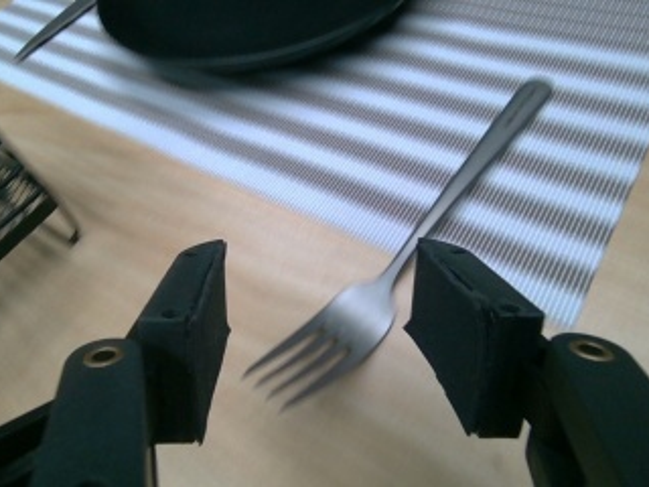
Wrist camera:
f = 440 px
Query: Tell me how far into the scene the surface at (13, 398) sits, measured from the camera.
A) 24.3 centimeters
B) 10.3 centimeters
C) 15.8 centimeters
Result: C
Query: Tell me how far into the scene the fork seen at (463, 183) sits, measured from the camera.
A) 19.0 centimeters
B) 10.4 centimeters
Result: A
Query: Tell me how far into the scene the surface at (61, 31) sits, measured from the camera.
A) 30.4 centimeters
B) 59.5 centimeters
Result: A
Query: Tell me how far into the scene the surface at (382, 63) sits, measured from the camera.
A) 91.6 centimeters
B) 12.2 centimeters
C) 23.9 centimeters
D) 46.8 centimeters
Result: C
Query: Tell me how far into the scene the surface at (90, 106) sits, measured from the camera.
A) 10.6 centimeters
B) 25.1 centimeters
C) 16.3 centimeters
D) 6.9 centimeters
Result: B
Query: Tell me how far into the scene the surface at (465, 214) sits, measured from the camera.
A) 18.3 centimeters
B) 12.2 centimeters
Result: A
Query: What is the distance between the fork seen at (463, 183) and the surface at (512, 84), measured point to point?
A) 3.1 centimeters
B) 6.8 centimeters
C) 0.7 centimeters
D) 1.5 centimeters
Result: B
